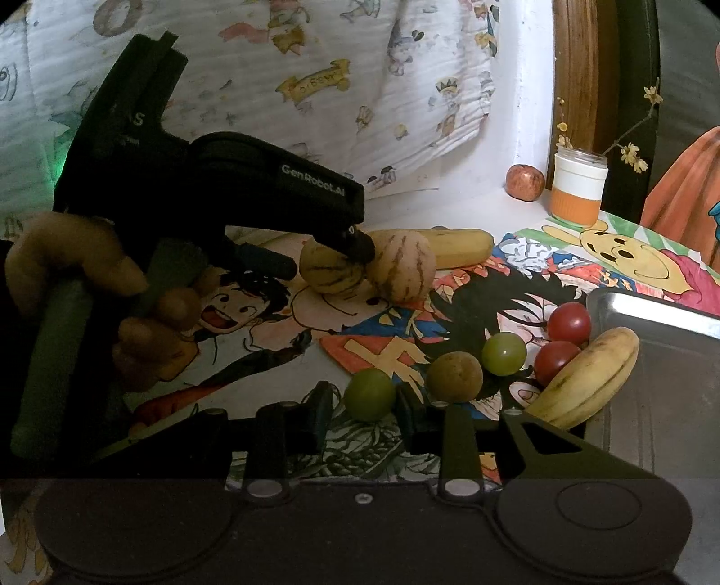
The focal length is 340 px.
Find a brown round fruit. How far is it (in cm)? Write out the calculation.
Position in the image: (455, 376)
Opposite edges: (425, 377), (483, 377)
Apparent size = 483 - 425 = 58 px
Physical size ≈ 2.9 cm
Depth = focal length * physical size / apparent size = 340 * 2.9 / 58 = 17.0 cm
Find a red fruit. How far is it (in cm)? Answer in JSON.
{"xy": [524, 182], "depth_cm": 45.6}
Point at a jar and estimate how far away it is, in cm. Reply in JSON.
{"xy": [578, 194], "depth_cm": 37.5}
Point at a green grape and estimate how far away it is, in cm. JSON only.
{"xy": [370, 394], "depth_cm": 13.3}
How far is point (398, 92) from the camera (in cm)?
29.7
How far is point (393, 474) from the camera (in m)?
0.13
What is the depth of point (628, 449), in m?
0.13
